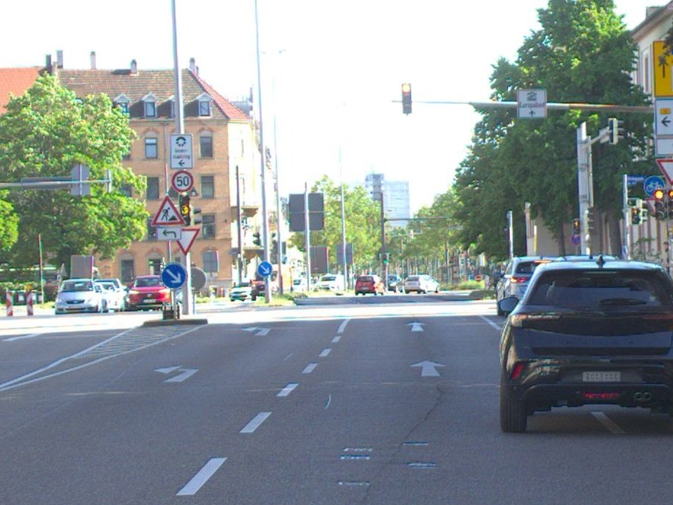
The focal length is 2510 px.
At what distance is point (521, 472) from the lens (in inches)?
705

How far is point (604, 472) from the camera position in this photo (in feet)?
59.1

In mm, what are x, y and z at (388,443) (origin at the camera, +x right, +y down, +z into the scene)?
(434, 1567, 20691)

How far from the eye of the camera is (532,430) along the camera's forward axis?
70.1ft

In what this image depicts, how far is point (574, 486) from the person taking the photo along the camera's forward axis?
1704 centimetres

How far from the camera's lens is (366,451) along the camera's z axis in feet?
65.0

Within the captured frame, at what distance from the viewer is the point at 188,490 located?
54.8 ft

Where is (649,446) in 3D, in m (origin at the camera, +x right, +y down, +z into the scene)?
(2.55, 1.56, 20.29)

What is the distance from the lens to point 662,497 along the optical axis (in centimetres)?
1613

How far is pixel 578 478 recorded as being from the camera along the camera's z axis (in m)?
17.6

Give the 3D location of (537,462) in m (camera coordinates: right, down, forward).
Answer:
(1.50, 1.56, 18.60)

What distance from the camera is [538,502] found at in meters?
15.8
